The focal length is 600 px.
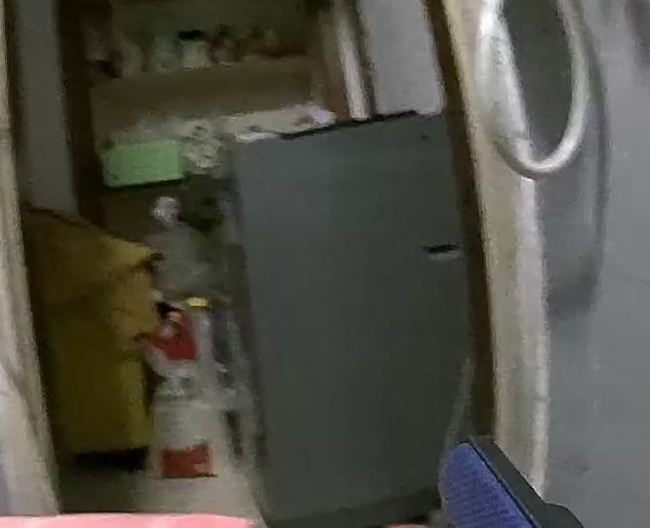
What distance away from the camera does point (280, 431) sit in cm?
113.6

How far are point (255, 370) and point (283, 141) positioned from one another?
450 millimetres

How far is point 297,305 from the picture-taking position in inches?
44.55

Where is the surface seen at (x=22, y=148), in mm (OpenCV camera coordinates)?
(-467, -185, 844)

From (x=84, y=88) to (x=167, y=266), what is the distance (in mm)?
699

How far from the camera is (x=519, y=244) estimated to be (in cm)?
82.4

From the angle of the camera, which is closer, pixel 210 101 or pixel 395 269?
pixel 395 269

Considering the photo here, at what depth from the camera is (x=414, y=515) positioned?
3.979ft

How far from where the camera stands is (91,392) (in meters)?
1.60

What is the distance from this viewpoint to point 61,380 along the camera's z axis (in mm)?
1578

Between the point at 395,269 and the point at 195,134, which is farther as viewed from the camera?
the point at 195,134

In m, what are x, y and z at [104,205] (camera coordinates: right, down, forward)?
(-0.708, -0.193, 1.847)

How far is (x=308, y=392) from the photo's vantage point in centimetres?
114.4

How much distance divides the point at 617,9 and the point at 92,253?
56.06 inches

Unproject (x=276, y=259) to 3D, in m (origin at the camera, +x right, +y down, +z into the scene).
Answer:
(-0.090, -0.009, 1.119)

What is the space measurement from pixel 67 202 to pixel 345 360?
3.874 feet

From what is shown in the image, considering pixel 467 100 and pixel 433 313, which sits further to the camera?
pixel 433 313

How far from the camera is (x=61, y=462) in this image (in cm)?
81.3

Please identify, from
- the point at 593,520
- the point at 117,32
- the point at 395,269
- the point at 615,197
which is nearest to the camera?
the point at 615,197

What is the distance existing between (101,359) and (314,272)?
0.80 meters

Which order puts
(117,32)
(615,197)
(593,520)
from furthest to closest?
(117,32), (593,520), (615,197)

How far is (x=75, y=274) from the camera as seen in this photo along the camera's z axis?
61.86 inches

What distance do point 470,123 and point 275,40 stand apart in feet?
4.42
